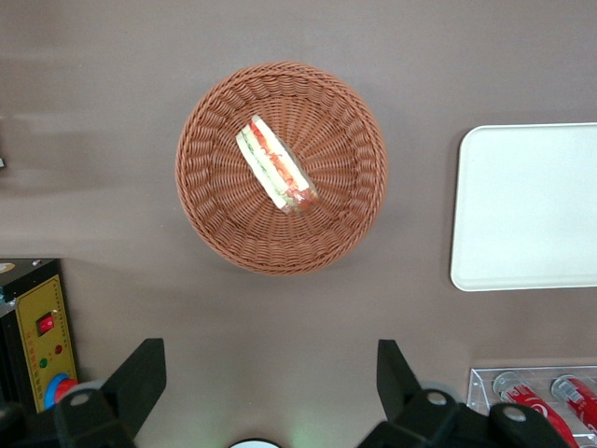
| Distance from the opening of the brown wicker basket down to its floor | 2 in |
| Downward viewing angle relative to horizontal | 77° |
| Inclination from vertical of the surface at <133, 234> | 90° |
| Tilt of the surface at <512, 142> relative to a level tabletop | 0° |
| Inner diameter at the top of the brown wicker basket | 11 in |
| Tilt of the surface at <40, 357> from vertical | 2° |
